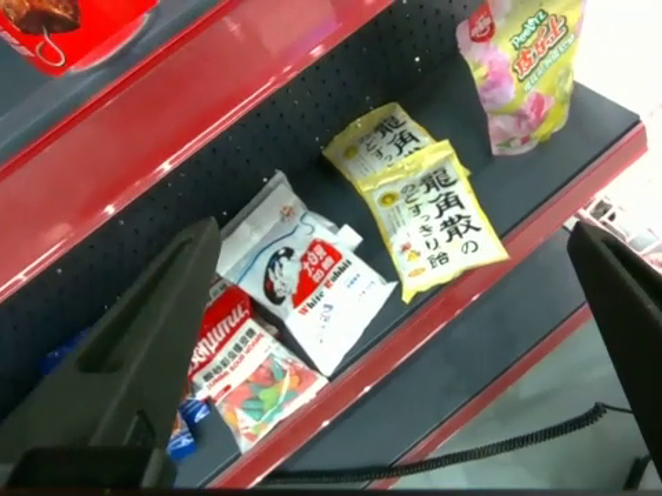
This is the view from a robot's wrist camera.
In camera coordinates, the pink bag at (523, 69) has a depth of 49.9 cm.
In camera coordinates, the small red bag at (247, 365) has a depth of 54.5 cm.
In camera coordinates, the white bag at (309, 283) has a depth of 55.8 cm.
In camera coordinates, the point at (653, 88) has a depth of 105.1 cm.
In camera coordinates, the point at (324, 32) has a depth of 20.8 cm.
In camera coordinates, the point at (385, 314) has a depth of 54.0 cm.
